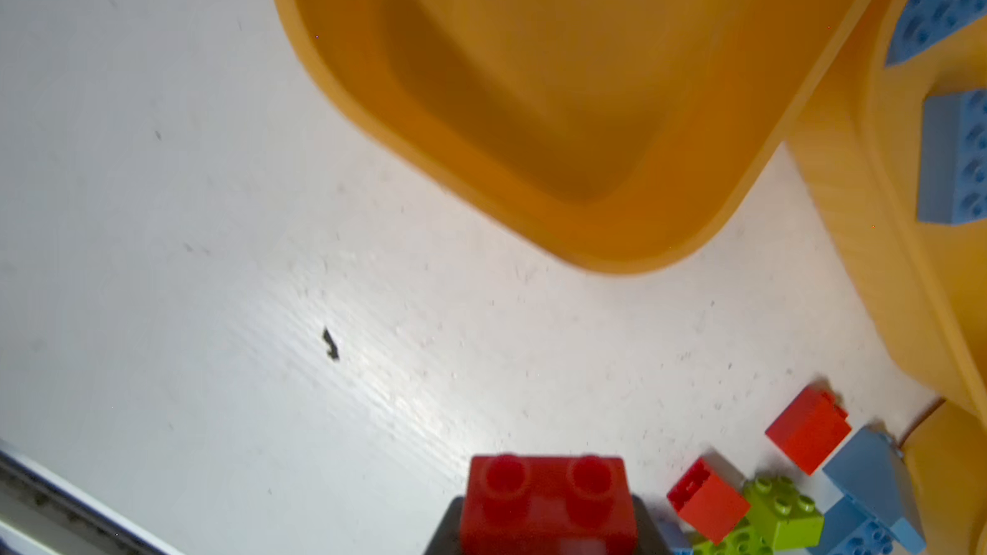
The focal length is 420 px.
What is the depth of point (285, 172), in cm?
18.0
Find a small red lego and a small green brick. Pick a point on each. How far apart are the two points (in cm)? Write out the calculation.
Small red lego: pixel (705, 501), depth ~ 24.4 cm
Small green brick: pixel (784, 514), depth ~ 24.1 cm
Difference in the image plane ~ 4.5 cm
Depth difference = 24.4 - 24.1 = 0.3 cm
Distance = sqrt(difference in the image plane**2 + depth difference**2) = sqrt(4.5**2 + 0.3**2) = 4.5 cm
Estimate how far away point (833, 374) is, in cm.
26.1
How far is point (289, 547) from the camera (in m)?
0.22
